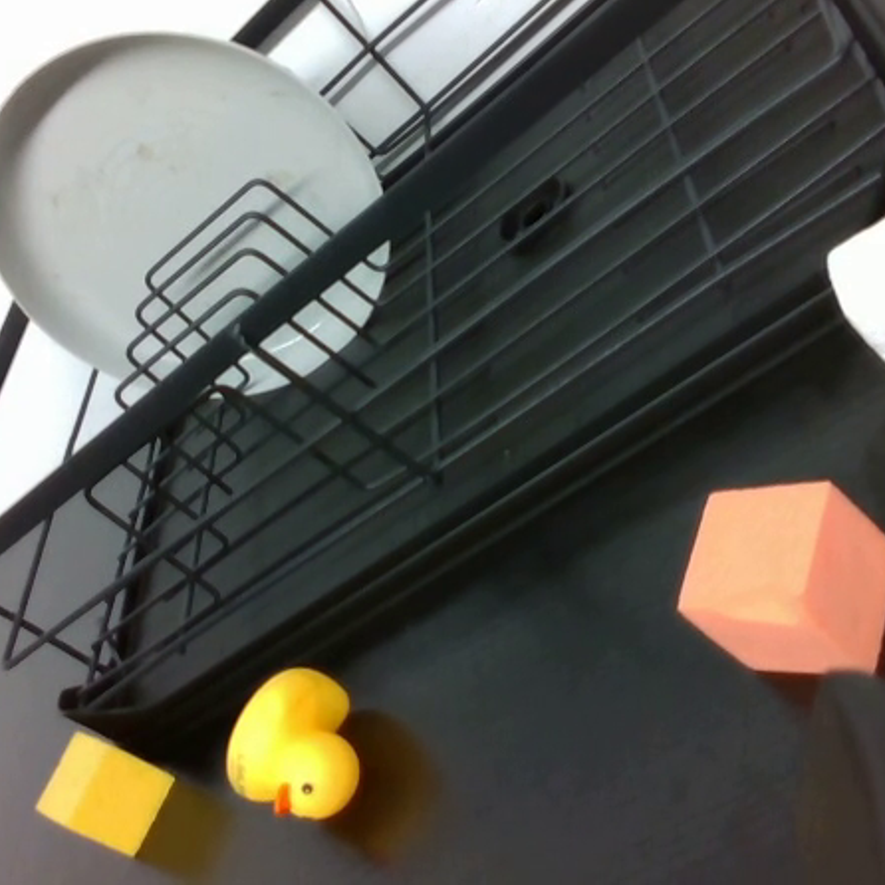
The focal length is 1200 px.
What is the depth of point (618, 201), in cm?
53.2
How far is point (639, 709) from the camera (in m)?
0.36
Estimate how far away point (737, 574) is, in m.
0.32
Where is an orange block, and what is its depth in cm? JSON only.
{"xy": [786, 578], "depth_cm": 31.1}
